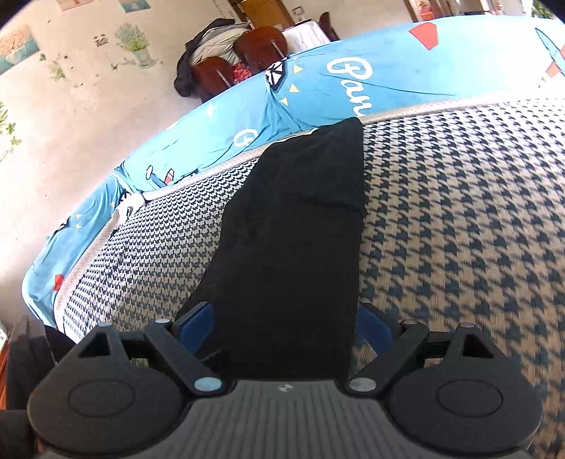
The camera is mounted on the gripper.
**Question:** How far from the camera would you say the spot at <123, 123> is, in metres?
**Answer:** 1.245 m

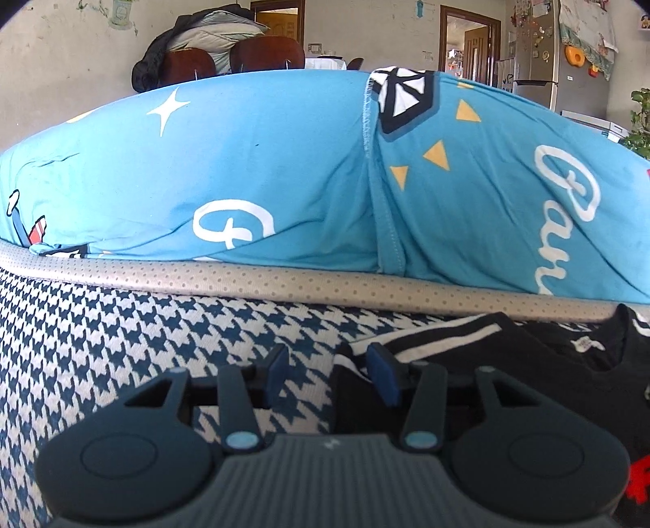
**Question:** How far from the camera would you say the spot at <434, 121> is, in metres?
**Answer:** 0.195 m

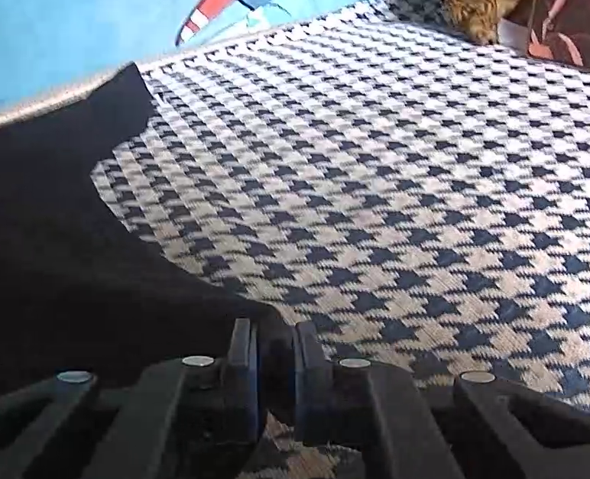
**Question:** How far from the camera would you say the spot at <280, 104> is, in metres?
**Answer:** 0.447 m

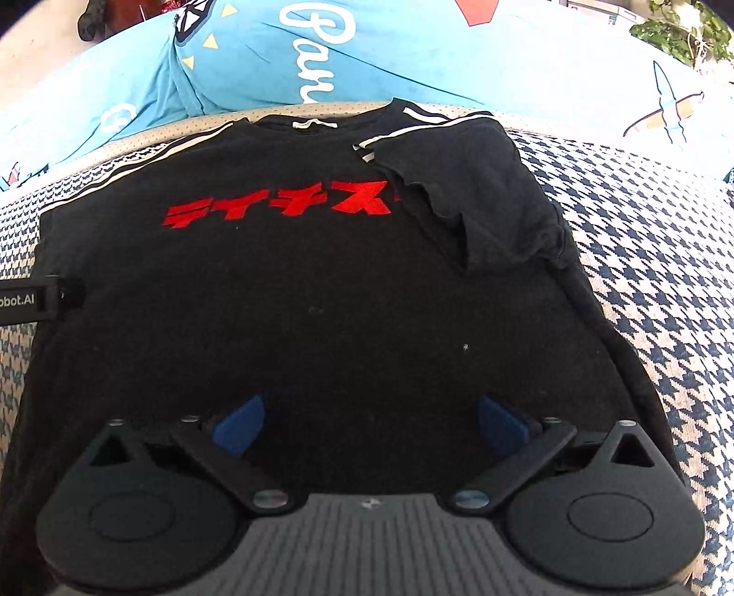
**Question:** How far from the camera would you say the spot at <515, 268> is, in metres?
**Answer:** 0.189 m

